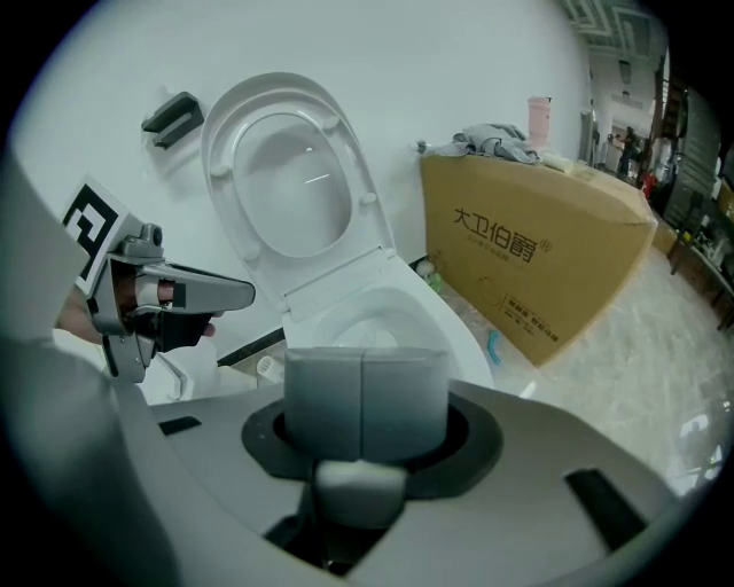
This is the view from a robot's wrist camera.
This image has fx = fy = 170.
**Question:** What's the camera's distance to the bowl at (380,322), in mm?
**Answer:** It's 546 mm away.

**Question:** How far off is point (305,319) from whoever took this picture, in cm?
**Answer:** Roughly 42.8 cm.

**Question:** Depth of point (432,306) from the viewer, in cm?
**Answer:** Its depth is about 36.8 cm.

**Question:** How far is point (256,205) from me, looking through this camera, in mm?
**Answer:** It's 348 mm away.

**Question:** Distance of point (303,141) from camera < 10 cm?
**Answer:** no

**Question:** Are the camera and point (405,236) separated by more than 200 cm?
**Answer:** no

